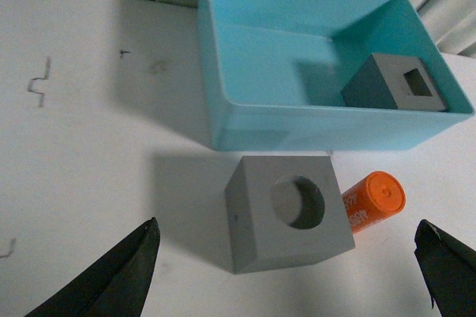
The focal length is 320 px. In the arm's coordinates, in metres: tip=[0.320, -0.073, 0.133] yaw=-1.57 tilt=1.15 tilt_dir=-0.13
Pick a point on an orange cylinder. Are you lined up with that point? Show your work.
Orange cylinder: pixel (376, 199)
Spot straight below the gripper: (185, 315)
Offset right in the picture ≈ 0.152 m
Offset up in the picture ≈ 0.096 m
Picture right, in the arm's axes = (cos(yaw), sin(yaw)) = (cos(-1.57), sin(-1.57)) = (0.001, -1.000)
Picture up, in the arm's axes = (-sin(yaw), cos(yaw)) = (1.000, 0.001)
Move = offset right · picture right + offset up · picture up = 0.152 · (0.001, -1.000) + 0.096 · (1.000, 0.001) = (0.096, -0.152) m
Goal = tip + move = (0.320, -0.073) + (0.096, -0.152) = (0.416, -0.225) m
Distance to move = √(0.096² + (-0.152)²) = 0.180 m
Lined up (within 0.02 m)? 0.180 ≥ 0.02, so no
